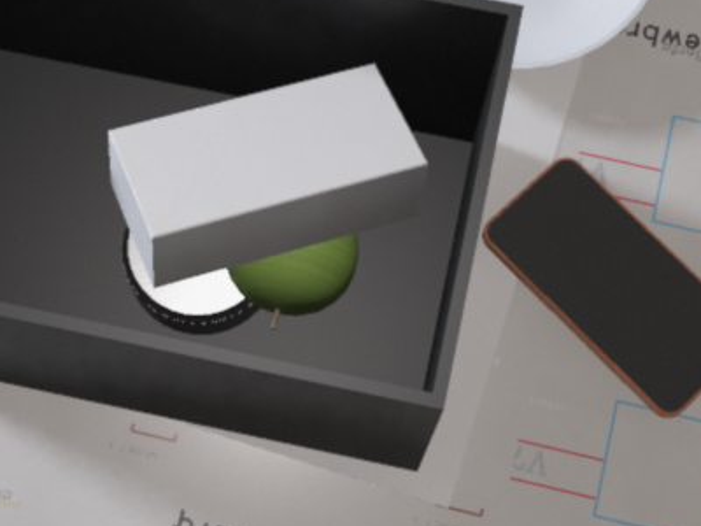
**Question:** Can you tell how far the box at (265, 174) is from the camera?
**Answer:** 29.9 inches

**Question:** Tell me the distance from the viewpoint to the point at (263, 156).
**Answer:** 30.1 inches

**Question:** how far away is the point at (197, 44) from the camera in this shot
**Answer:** 34.3 inches

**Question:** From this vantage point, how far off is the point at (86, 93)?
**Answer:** 36.5 inches

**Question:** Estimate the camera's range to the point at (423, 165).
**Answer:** 30.3 inches

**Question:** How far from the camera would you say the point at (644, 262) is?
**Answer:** 35.5 inches

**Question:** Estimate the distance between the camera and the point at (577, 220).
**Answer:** 35.7 inches

